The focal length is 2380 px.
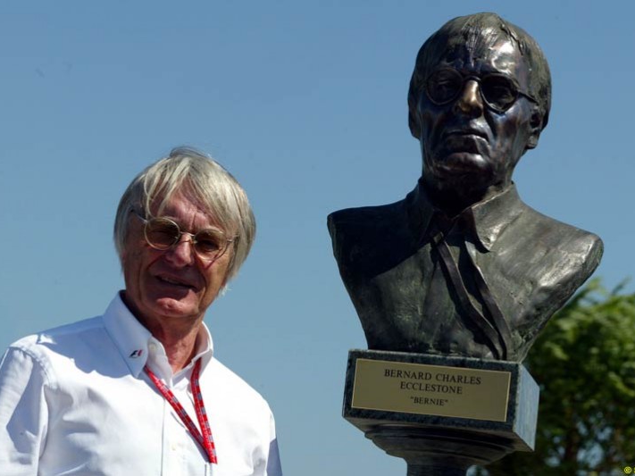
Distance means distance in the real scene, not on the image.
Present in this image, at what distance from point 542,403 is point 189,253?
13846mm

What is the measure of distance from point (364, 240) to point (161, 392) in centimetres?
276

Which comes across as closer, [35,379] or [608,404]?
[35,379]

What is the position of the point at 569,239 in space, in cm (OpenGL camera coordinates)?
(100, -1, -943)

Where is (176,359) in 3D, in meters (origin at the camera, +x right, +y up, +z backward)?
(-0.43, -0.37, -7.20)

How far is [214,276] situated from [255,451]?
62 cm

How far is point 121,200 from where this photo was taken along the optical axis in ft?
23.7

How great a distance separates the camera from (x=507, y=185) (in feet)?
31.4

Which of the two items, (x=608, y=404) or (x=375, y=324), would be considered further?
(x=608, y=404)

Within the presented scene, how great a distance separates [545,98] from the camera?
9.64m

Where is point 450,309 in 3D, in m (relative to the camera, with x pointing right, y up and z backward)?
(0.51, -0.27, -9.06)

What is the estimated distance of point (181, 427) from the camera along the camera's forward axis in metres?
6.96

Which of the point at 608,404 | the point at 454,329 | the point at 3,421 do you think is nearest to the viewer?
the point at 3,421

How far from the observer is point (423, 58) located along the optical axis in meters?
9.60

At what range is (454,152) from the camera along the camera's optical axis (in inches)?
363

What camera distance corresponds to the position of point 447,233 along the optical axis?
940 cm

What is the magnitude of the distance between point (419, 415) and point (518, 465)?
1167cm

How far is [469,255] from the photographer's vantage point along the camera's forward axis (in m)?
9.23

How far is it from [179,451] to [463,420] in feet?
6.50

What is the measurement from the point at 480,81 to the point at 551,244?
27.8 inches

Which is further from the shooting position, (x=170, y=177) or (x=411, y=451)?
(x=411, y=451)

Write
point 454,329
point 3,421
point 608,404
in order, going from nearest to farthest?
point 3,421
point 454,329
point 608,404

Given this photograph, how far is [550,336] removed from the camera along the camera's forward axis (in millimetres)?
20786
